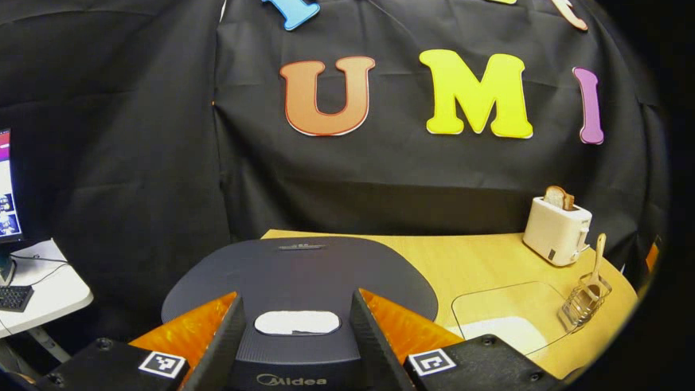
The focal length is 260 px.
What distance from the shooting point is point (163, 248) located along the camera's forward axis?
69.2 cm

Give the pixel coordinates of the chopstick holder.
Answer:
[583, 303]

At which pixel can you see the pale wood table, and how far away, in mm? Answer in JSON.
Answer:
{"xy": [470, 264], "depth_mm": 539}

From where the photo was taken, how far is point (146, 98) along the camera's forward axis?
555mm

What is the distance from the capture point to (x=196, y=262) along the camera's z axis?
0.807m

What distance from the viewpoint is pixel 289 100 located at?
0.741 m

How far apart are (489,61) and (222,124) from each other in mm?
905

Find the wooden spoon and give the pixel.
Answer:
[599,256]

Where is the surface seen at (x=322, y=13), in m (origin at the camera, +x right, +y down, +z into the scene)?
(-0.046, -0.705, 0.648)

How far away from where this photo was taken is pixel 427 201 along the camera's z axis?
698mm

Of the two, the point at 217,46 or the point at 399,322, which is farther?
the point at 217,46

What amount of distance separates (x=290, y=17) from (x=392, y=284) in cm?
96.7

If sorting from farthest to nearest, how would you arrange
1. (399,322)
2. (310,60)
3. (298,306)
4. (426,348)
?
(310,60)
(298,306)
(399,322)
(426,348)

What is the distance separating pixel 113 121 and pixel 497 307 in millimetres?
1098

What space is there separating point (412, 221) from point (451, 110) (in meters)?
0.378

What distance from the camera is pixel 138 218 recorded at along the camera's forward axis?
608 mm

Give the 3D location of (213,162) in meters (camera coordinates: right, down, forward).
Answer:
(-0.488, -0.141, 0.827)

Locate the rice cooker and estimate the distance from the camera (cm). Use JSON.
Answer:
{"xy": [298, 292], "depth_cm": 16.6}

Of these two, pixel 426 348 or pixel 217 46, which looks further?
pixel 217 46

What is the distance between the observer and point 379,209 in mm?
737

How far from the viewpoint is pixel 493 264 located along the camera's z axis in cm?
52.5
